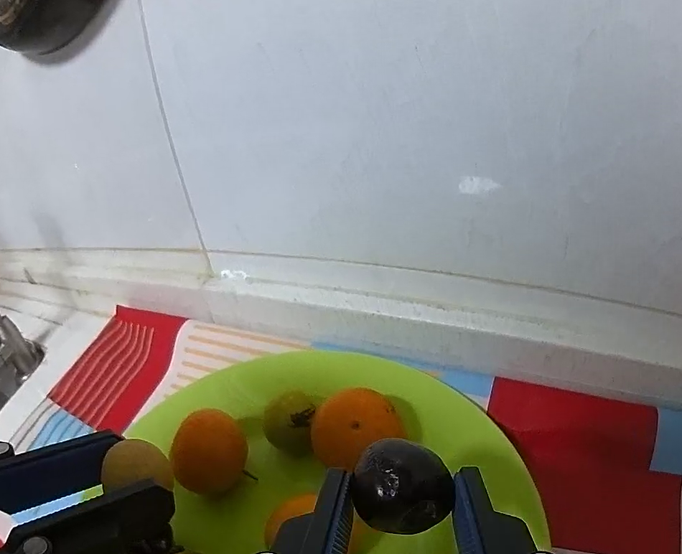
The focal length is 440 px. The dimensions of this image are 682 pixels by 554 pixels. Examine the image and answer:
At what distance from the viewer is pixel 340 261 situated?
235 mm

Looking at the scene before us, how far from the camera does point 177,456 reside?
17.6 cm

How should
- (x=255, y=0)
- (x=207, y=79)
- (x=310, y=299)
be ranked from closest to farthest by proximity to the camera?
(x=255, y=0)
(x=207, y=79)
(x=310, y=299)

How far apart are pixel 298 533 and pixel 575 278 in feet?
0.519

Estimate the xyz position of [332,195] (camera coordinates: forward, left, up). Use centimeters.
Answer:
(21.4, 0.5, 4.0)

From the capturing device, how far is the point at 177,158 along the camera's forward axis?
0.243 metres

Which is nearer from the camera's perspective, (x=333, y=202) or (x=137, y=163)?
(x=333, y=202)

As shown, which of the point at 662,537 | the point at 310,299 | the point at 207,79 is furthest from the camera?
the point at 310,299

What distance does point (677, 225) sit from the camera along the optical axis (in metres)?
0.141

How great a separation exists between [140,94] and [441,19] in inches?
6.83

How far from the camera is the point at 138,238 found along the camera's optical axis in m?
0.304

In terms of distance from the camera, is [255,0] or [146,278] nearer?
[255,0]

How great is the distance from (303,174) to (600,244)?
0.460ft

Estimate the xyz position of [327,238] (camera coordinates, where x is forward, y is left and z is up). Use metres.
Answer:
(0.230, 0.007, 0.020)

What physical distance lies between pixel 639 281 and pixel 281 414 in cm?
17.3

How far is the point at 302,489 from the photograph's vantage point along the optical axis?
18.1 cm

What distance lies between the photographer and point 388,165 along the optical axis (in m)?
0.192

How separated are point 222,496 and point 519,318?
165 mm

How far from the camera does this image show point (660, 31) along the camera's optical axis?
108 mm

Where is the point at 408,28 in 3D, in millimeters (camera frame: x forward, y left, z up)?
(153, -22, 99)

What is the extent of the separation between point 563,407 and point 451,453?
0.061 m

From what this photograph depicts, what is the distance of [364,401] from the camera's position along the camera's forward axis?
176 millimetres

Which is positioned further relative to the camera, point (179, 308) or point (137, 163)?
point (179, 308)
